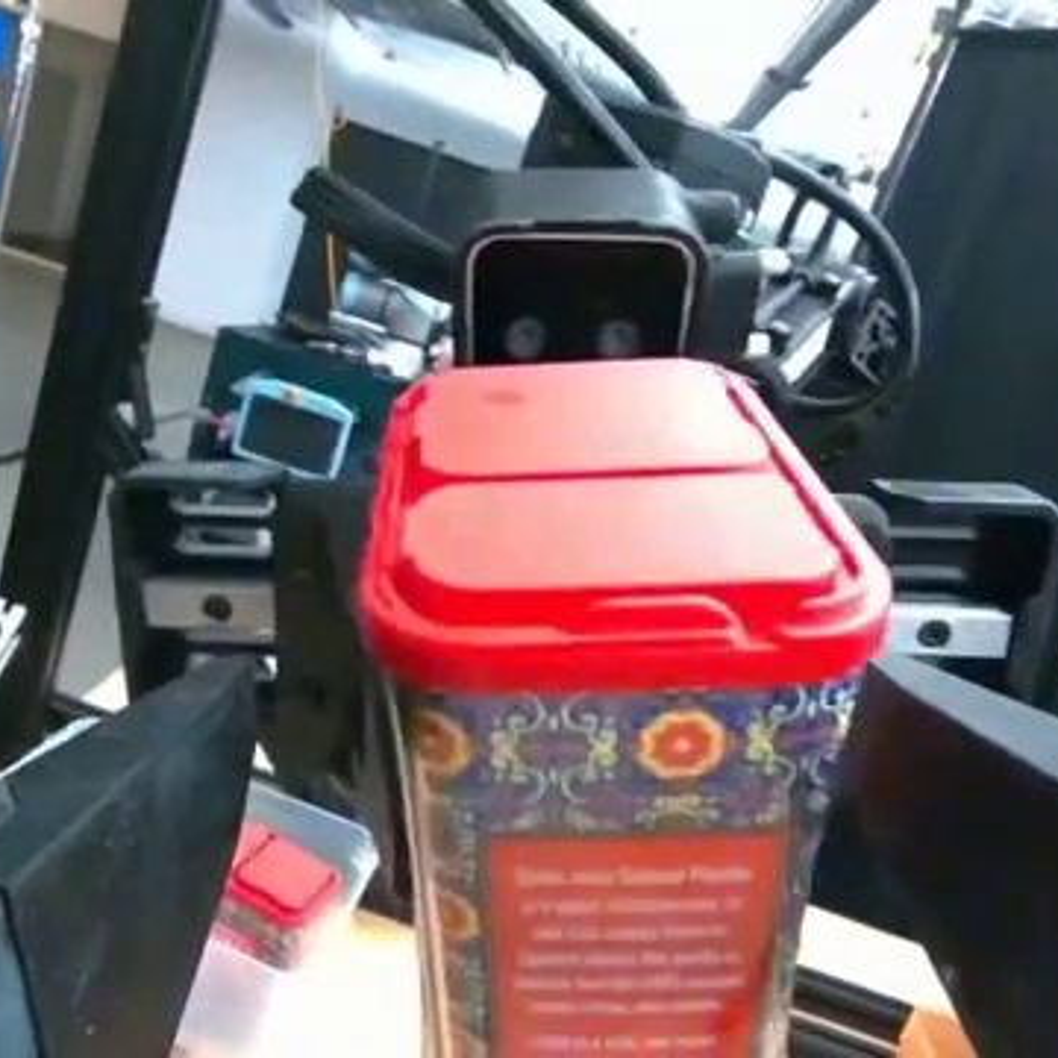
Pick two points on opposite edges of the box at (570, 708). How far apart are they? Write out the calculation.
Real span ≈ 3.9 cm
Endpoints: (404, 708), (850, 708)
Apparent span = 850 - 404 = 446 px
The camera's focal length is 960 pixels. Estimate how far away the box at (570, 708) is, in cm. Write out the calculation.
Depth = focal length · real span / apparent span = 960 · 3.9 / 446 = 8.4 cm
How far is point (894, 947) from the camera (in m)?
0.721
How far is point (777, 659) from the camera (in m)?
0.079
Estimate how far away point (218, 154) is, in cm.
458.6
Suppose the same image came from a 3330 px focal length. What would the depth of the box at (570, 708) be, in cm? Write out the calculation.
Depth = focal length · real span / apparent span = 3330 · 3.9 / 446 = 29.1 cm
